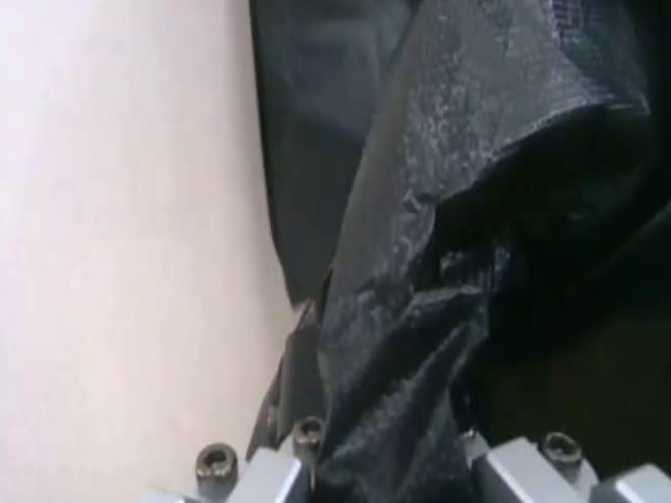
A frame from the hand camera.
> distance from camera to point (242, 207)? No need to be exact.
375 millimetres
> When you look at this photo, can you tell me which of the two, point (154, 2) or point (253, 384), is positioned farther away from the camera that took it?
Point (253, 384)
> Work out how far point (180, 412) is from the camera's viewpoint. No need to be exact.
403 millimetres
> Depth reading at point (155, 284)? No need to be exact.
375 millimetres
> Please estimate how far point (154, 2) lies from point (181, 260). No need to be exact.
137 millimetres
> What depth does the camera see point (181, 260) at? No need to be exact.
375 millimetres
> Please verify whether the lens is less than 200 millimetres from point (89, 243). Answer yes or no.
No
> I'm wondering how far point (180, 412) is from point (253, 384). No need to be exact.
63 millimetres
